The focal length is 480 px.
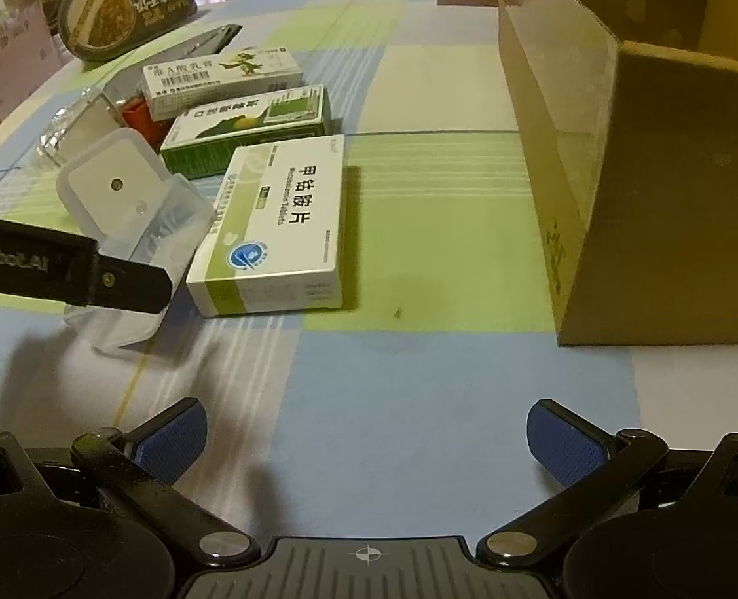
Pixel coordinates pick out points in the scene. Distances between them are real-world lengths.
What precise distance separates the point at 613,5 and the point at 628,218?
0.335 metres

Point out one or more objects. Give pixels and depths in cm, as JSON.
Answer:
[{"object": "big open brown cardboard box", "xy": [663, 147], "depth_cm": 12.0}]

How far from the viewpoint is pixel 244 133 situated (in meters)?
0.295

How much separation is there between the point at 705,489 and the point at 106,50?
0.719 m

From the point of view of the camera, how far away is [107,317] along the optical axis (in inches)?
8.78

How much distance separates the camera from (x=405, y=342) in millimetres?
209

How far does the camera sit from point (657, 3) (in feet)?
1.072

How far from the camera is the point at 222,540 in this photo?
0.059 m

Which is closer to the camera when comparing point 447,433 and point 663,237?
point 663,237

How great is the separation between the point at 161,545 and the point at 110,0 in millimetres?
700

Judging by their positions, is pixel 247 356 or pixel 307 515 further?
pixel 247 356

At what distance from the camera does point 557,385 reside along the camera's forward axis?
18.7 centimetres

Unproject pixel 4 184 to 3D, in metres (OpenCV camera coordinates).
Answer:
(-0.352, -0.108, 0.368)

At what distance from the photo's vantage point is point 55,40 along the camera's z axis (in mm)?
1119

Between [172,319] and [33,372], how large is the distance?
0.088 m

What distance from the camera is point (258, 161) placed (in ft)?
0.902

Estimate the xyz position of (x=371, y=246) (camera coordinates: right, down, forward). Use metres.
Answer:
(0.001, -0.027, 0.251)
